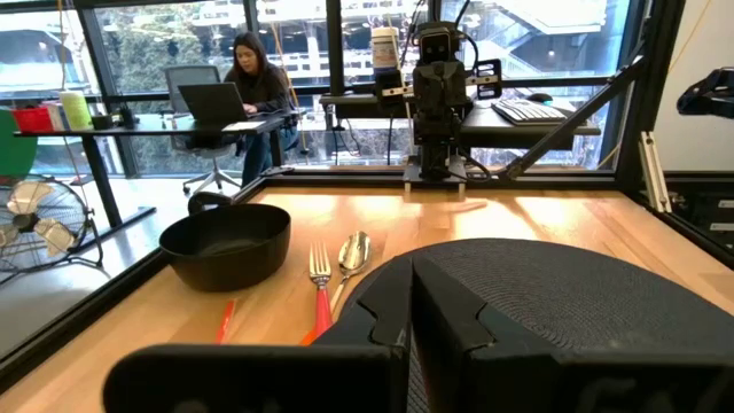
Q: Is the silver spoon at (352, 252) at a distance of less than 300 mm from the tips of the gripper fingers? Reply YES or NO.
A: NO
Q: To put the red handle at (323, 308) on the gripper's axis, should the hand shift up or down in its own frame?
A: down
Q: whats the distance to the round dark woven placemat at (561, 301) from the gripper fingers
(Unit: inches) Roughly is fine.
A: 14 in
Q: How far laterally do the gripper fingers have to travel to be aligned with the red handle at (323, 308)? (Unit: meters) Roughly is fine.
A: left by 0.06 m
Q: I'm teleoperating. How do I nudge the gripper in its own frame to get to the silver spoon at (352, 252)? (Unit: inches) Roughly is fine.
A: left by 1 in, down by 7 in, forward by 14 in
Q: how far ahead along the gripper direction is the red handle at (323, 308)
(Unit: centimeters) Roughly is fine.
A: 25 cm
